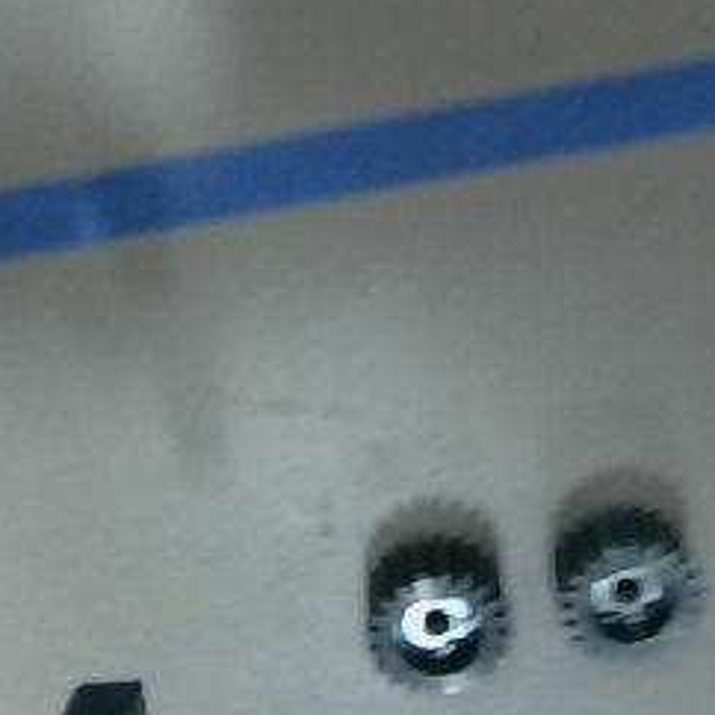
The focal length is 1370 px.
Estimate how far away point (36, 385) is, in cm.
19.6
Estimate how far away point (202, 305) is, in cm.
19.3
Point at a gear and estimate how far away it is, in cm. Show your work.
Location: (435, 598)
Endpoints: (437, 536), (437, 686)
Apparent size = 686 - 536 = 150 px
True size ≈ 2.3 cm
Depth = focal length * true size / apparent size = 1370 * 2.3 / 150 = 21.0 cm
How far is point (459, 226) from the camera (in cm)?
19.2
